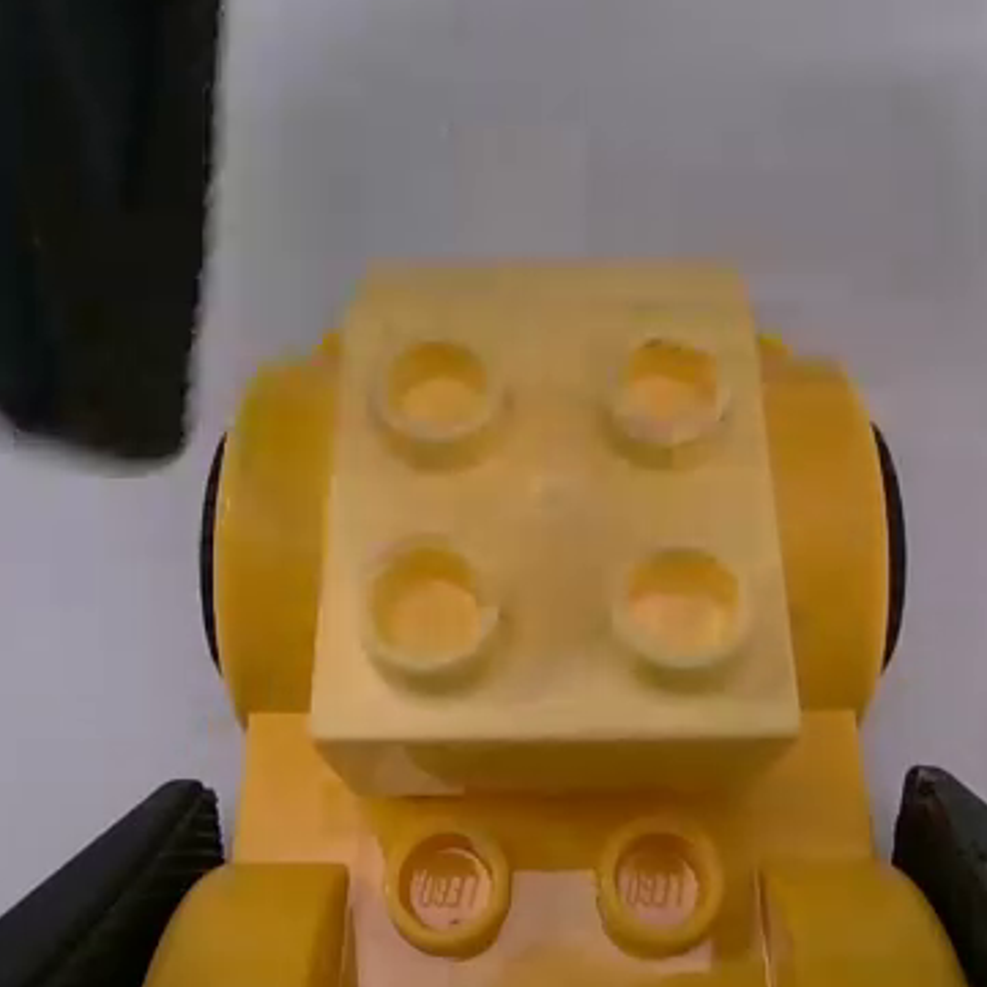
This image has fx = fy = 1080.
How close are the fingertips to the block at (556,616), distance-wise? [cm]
Roughly 3.2 cm.

